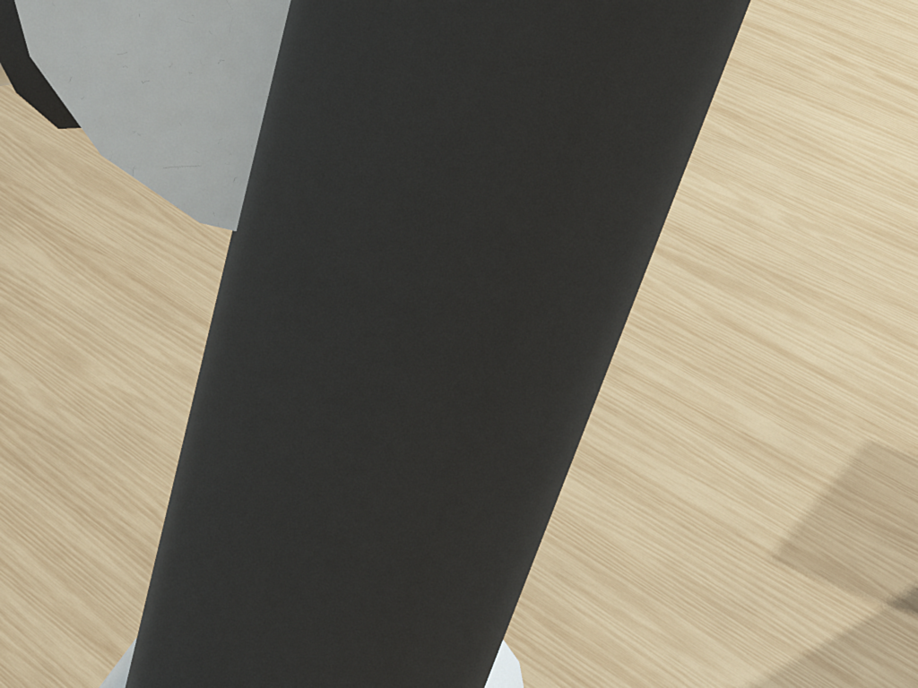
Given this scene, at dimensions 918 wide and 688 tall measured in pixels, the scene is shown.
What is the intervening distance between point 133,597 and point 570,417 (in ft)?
1.446

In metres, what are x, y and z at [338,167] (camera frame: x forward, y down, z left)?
(0.344, -0.030, 0.020)

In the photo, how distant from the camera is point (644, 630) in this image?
2.585ft

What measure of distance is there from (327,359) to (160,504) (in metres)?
0.491

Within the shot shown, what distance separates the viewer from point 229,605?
1.326 ft

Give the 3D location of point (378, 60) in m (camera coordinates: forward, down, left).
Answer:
(0.330, -0.046, 0.013)

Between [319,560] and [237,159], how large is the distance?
7.7 cm

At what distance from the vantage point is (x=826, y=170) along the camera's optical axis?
1122 millimetres

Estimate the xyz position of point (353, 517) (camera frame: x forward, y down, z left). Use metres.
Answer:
(0.380, 0.032, 0.020)

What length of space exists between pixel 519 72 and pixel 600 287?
5.1cm

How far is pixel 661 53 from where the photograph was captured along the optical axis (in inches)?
12.87

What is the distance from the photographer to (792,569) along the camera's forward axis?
82.4cm

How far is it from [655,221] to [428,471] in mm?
62

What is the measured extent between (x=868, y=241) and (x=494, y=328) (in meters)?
0.735

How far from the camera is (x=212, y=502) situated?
0.400 m

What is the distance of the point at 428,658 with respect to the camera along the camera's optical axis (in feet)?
1.339

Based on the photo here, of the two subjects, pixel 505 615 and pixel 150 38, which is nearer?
pixel 150 38

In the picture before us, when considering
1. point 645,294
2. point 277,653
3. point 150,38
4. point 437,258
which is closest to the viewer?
point 437,258

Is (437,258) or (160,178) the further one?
(160,178)

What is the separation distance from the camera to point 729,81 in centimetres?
121.4

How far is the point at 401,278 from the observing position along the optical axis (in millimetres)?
348

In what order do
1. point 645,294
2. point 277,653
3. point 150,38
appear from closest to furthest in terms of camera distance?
point 150,38 < point 277,653 < point 645,294

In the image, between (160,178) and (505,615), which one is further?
(505,615)
